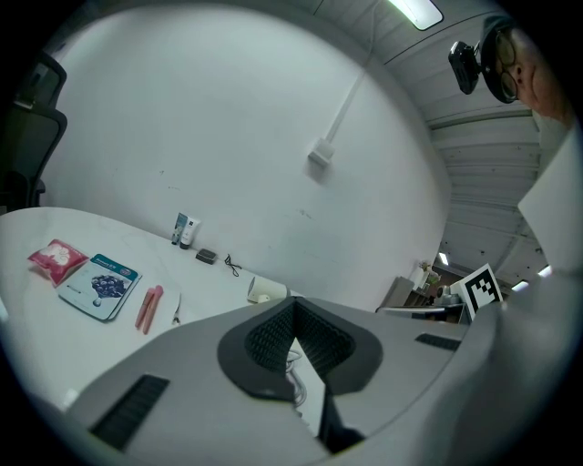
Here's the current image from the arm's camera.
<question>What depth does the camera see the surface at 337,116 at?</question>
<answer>53.2 cm</answer>
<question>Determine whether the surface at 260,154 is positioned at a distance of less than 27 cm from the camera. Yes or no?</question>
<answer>No</answer>
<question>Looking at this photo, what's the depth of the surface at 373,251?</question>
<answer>77.0 cm</answer>
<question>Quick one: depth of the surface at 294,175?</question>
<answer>52.9 cm</answer>
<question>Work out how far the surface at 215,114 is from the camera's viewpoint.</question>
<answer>38.5 cm</answer>
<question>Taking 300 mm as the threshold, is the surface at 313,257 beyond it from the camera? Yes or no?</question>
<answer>Yes</answer>
